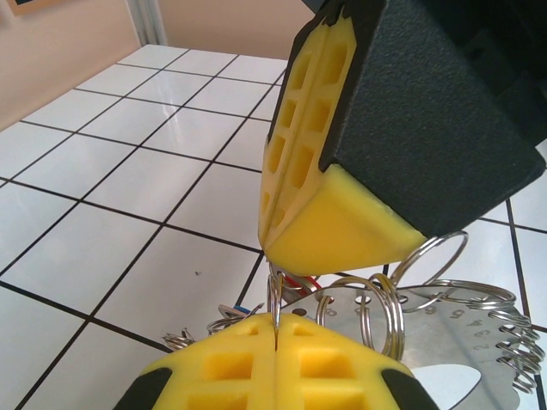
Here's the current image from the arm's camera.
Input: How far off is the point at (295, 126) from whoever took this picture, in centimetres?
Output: 8.9
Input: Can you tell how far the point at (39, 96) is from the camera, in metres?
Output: 0.511
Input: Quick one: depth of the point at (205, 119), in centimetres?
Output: 44.8
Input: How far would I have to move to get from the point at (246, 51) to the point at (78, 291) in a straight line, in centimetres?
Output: 54.0
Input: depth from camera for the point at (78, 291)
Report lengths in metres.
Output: 0.267
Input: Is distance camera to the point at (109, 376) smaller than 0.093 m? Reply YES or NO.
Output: NO.
